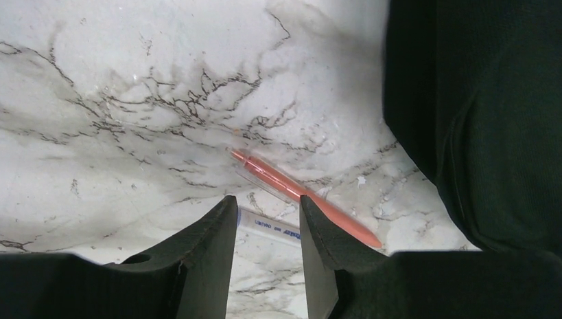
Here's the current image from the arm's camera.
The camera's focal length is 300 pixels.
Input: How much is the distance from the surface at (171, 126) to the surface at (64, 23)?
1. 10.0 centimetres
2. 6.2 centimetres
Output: 2
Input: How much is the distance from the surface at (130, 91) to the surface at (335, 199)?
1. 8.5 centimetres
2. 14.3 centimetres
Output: 2
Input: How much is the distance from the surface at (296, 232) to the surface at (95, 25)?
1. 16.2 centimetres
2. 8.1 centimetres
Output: 1
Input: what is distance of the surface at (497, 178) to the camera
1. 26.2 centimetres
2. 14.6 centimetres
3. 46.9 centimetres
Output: 2
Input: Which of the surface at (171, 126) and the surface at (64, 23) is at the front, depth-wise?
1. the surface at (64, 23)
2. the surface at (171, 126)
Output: 1
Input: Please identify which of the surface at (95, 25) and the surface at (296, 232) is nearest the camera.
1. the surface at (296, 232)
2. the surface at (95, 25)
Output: 2
